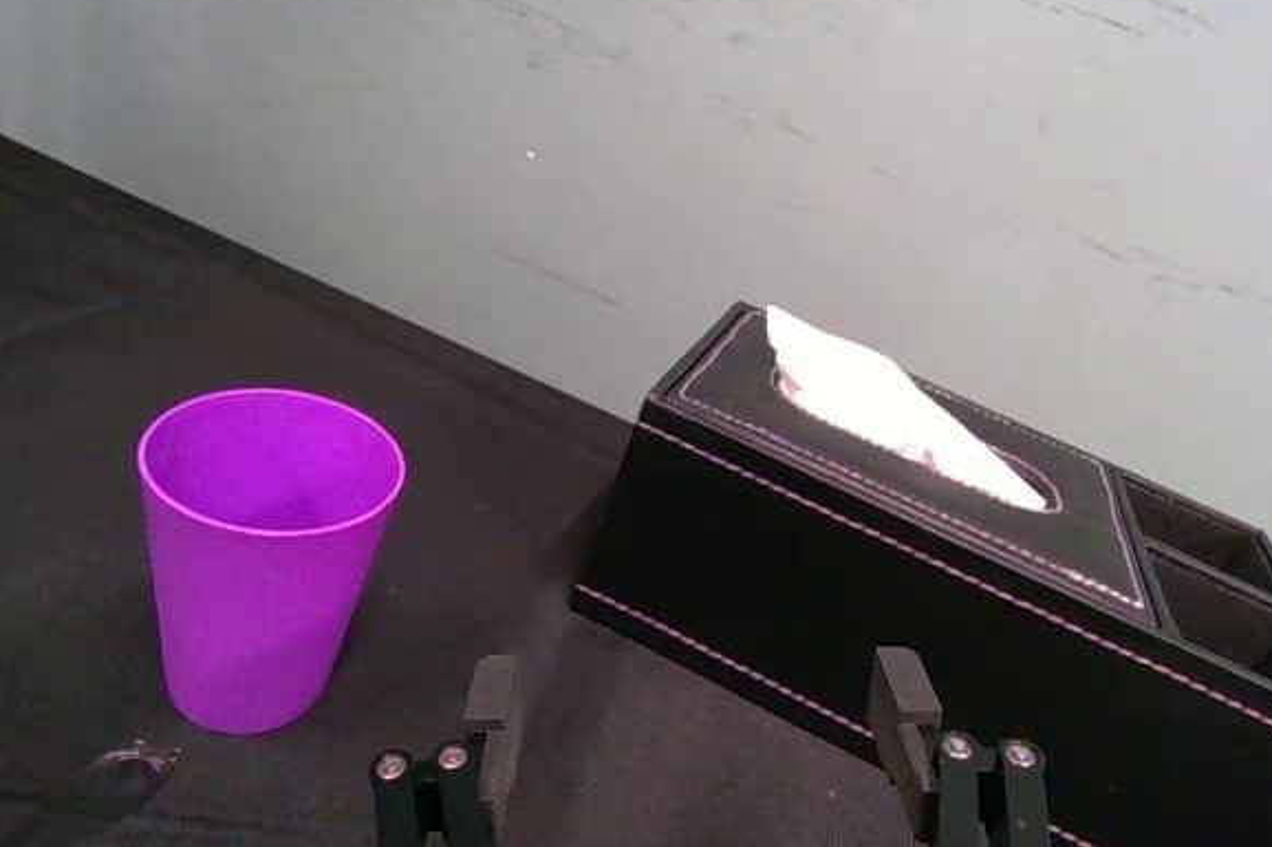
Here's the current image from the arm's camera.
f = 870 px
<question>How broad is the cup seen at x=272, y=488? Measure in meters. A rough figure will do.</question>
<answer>0.05 m</answer>
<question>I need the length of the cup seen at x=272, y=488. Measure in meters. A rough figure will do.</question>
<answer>0.09 m</answer>
